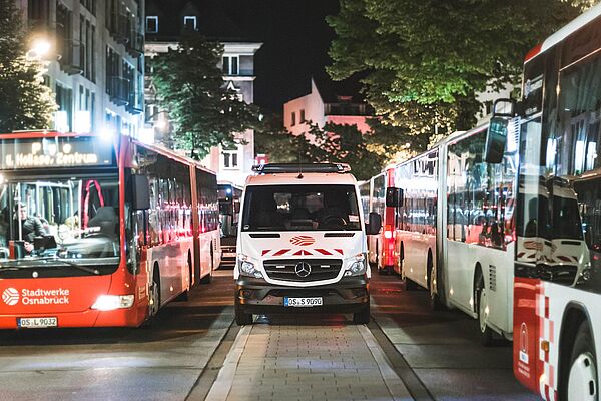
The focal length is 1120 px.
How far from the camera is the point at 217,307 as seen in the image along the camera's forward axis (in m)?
21.9

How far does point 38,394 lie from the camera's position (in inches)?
436

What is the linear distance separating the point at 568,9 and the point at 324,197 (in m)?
9.46

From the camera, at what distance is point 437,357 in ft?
45.8

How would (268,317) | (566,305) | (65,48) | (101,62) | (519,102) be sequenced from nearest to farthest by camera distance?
(566,305) → (519,102) → (268,317) → (65,48) → (101,62)

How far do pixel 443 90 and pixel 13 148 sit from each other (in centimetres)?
1765

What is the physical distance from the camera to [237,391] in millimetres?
10914

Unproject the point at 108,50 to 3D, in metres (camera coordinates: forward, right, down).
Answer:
(55.12, -9.44, -7.37)

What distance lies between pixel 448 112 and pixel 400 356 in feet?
87.5

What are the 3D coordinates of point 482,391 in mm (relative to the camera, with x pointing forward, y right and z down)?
(11125, 1806, 1896)

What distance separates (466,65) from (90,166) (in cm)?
1443

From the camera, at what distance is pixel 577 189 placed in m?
7.69

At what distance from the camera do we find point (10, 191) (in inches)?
620

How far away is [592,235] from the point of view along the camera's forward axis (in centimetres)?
725

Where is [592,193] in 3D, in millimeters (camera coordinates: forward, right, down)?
(7289, 1901, -42)

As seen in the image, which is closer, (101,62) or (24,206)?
(24,206)

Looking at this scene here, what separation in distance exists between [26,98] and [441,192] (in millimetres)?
10226

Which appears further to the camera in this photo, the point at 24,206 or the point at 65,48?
the point at 65,48

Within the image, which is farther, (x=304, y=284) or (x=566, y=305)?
(x=304, y=284)

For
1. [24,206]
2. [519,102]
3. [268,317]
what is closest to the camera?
[519,102]

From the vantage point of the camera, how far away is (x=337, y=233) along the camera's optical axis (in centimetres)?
1778

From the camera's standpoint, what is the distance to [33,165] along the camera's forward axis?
51.8 ft

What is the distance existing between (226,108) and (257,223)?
54466mm
